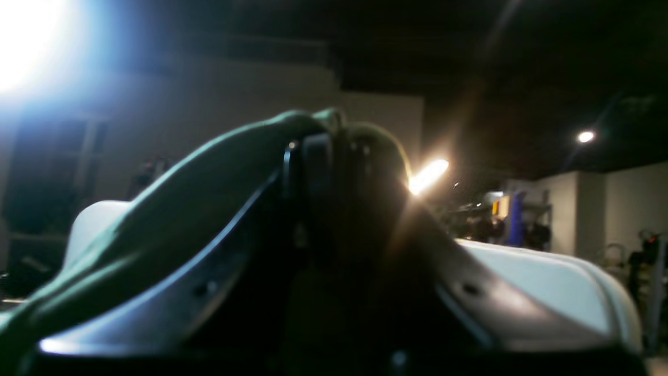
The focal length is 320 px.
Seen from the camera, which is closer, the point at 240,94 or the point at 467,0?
the point at 467,0

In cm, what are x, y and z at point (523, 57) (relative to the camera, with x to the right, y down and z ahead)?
(179.8, -123.2, 292.8)

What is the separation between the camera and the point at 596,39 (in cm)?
264.4

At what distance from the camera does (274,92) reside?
11.418 ft

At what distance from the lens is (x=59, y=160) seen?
298.5 centimetres

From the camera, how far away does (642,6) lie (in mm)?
2314

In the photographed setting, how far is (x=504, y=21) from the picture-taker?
2.63 meters

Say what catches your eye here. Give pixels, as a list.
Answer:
- t-shirt (199,186)
- table (546,278)

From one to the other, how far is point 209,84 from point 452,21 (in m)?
2.50

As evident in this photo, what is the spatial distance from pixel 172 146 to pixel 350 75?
2.03m

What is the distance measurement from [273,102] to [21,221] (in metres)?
2.54

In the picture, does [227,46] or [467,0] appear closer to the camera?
[467,0]

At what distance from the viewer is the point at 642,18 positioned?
2404 millimetres

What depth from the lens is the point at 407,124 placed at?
3674mm

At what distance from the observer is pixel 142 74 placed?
10.782ft

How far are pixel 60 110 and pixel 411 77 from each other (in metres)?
3.52

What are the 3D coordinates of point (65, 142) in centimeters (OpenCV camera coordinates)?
(-256.3, -43.3, 301.9)
